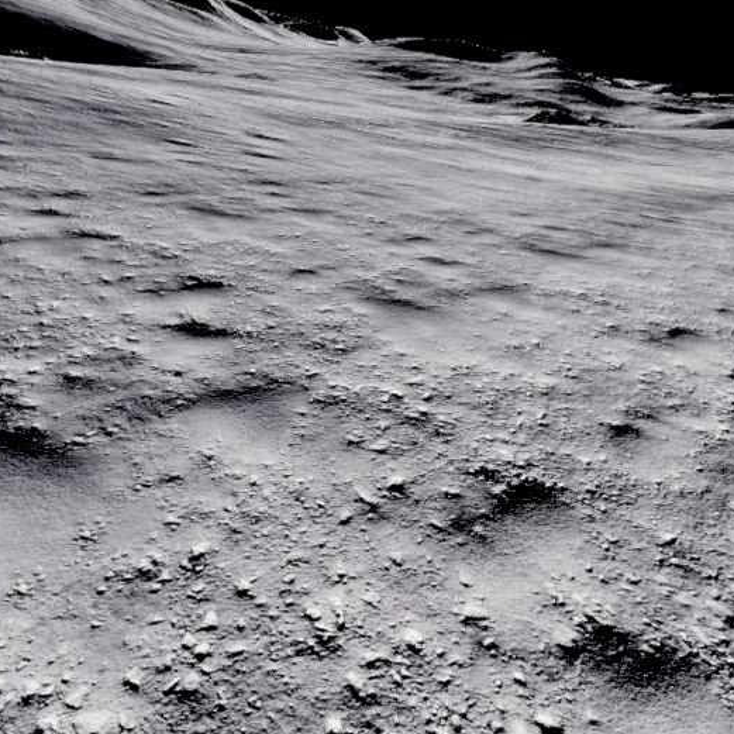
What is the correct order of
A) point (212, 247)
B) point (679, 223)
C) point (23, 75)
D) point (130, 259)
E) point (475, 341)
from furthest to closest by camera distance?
1. point (23, 75)
2. point (679, 223)
3. point (212, 247)
4. point (130, 259)
5. point (475, 341)

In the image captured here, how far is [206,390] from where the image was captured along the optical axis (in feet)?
12.0

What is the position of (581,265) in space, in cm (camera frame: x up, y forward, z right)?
(167, 786, 357)

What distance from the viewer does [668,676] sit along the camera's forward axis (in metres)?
2.18

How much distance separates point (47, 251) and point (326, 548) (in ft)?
17.4

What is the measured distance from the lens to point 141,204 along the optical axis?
7522 millimetres

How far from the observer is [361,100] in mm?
72410

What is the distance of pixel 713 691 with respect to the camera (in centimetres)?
215

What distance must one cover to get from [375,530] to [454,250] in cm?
601

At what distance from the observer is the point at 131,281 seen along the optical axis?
5.11 metres

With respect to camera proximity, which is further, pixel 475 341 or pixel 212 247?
pixel 212 247

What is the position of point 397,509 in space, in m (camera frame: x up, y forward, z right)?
(-0.92, 2.86, 0.19)

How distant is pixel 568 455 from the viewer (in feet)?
11.5

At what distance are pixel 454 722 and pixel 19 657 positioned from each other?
1941mm

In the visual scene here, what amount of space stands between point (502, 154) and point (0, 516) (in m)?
22.8

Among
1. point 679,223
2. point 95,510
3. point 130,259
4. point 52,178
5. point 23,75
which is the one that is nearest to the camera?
point 95,510

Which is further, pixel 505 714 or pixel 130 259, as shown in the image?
pixel 130 259

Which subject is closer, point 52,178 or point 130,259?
point 130,259

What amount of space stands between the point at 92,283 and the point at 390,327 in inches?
131

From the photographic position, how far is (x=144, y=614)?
208cm

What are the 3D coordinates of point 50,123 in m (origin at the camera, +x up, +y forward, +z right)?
(6.23, 11.66, -8.18)

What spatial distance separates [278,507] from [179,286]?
11.2 ft

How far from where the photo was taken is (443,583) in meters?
2.45
